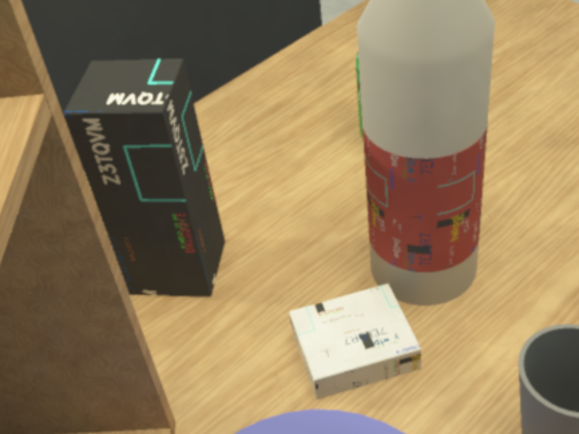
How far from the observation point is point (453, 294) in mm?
657

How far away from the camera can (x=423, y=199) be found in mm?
580

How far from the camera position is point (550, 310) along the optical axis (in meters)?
0.644

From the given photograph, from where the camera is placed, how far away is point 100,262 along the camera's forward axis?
46.6cm

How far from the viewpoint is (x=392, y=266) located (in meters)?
0.642

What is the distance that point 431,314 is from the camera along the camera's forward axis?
0.653 metres

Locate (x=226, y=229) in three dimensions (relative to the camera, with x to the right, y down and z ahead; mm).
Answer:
(-58, 11, 749)

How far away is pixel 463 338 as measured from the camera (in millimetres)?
633

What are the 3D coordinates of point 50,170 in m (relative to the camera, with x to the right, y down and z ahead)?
(-0.124, -0.024, 0.418)

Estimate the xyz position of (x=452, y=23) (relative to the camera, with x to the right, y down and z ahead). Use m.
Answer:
(0.099, -0.117, 0.495)

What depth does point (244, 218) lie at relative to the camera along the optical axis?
756 millimetres

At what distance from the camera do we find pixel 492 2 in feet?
3.226
